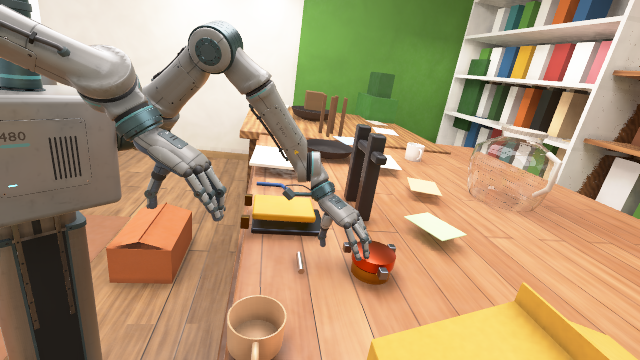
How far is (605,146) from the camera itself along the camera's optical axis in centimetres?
207.4

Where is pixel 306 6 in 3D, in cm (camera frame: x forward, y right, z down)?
(353.5, -15.4, -197.4)

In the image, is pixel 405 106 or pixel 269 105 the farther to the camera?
pixel 405 106

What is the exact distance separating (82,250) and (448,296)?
983 millimetres

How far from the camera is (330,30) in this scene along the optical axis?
12.007 ft

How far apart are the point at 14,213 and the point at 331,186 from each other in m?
0.625

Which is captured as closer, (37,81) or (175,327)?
(37,81)

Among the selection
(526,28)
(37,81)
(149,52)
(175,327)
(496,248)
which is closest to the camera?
(37,81)

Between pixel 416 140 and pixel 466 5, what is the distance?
235.5 cm

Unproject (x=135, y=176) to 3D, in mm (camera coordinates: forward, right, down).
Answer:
(3079, -1829, -35)

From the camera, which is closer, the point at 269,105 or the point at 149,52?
the point at 269,105

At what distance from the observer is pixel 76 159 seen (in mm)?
627

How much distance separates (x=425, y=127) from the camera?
4265mm

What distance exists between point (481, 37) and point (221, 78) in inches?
115.65

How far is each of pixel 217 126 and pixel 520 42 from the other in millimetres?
3534

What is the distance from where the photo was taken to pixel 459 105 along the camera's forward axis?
12.531ft

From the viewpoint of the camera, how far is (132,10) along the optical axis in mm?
3326

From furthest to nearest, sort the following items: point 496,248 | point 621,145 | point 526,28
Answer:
point 526,28, point 621,145, point 496,248

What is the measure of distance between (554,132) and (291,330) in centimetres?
293.1

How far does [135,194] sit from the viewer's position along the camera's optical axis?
2717mm

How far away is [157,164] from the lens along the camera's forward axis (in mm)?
499

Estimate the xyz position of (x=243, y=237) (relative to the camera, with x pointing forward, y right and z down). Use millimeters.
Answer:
(877, -216, 162)

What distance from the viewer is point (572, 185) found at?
2.345m
